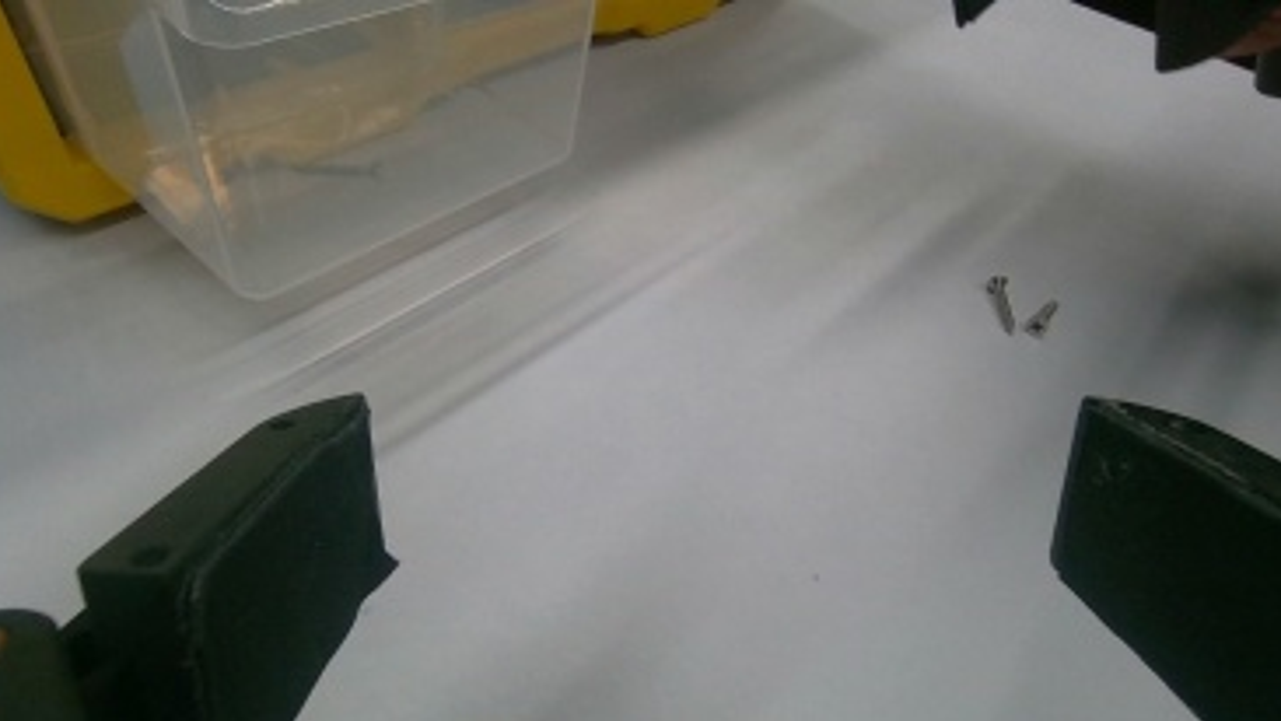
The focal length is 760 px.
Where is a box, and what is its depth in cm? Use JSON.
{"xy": [306, 127], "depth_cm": 16.6}
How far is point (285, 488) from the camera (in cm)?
6.9
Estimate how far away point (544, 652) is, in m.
0.16
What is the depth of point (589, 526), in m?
0.18
